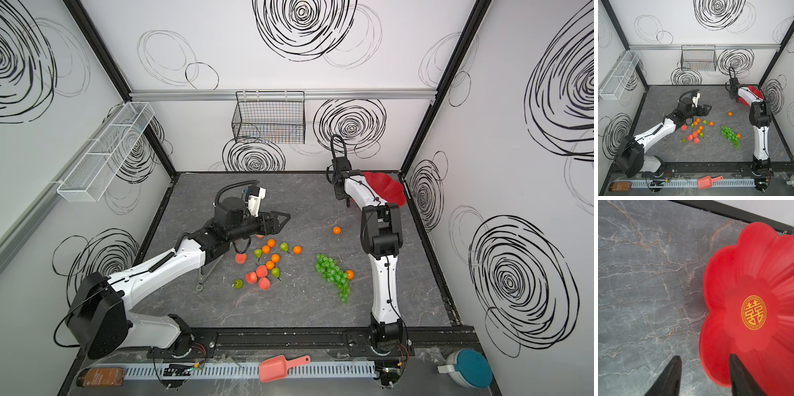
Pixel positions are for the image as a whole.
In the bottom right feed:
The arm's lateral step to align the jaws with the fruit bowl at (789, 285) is 169 mm to the right.
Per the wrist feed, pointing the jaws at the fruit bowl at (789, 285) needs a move up.
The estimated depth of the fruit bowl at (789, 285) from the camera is 216 mm.
